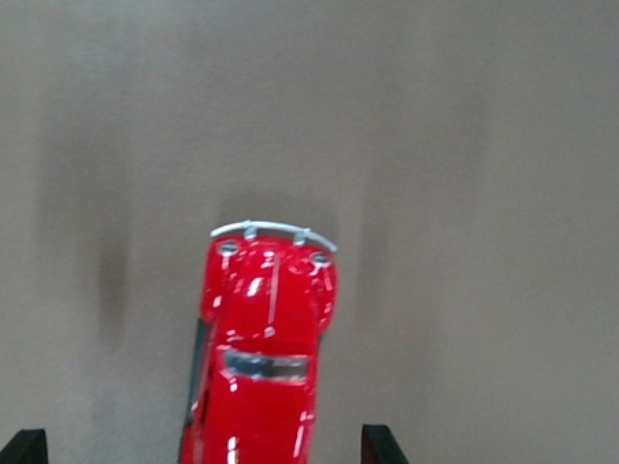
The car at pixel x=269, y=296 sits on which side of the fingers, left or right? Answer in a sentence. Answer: The answer is right.
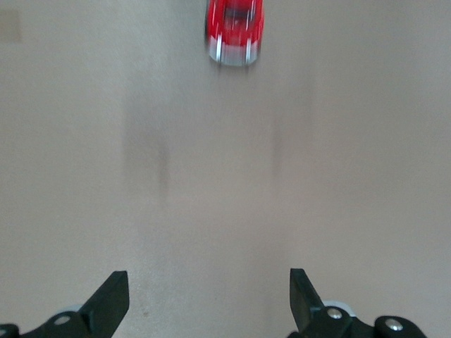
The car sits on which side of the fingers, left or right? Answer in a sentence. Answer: The answer is right.
